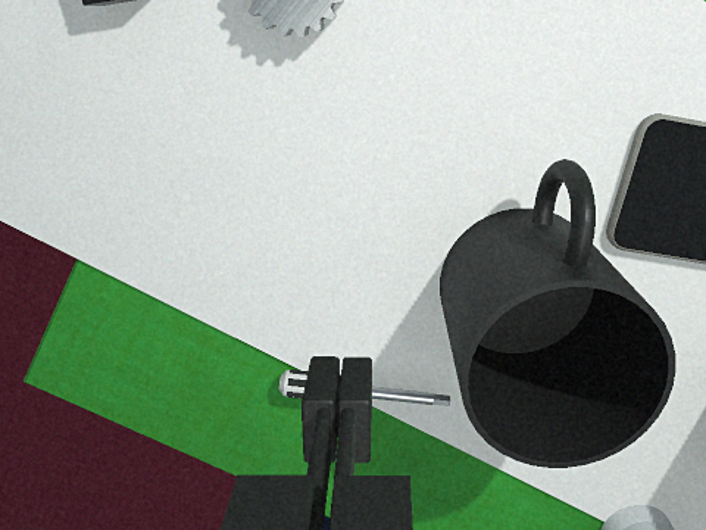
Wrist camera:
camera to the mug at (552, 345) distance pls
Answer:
36.9cm
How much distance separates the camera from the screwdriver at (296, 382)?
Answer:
37.3cm
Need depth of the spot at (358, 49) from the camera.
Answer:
32.2cm
